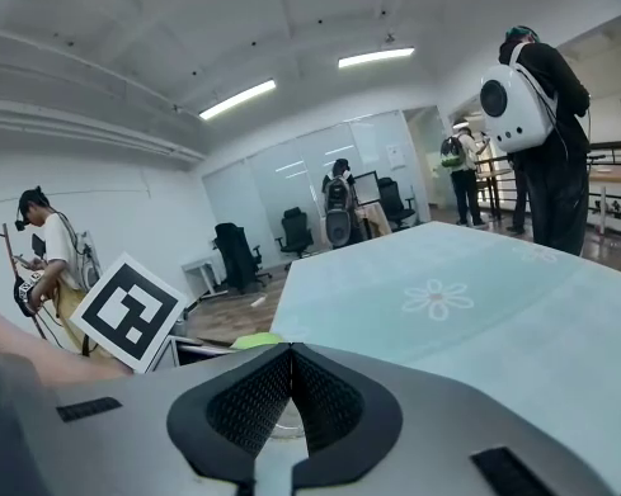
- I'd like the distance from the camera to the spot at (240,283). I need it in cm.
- 272.4 cm or so.
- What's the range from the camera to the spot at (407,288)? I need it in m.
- Roughly 0.443 m.
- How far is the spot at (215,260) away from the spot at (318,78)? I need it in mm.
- Around 3979 mm, point to point.
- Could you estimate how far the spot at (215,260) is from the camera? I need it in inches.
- I'd estimate 114.2 in.
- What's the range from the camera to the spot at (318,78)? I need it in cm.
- It's roughly 305.6 cm from the lens.
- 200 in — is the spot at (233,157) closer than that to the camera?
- yes
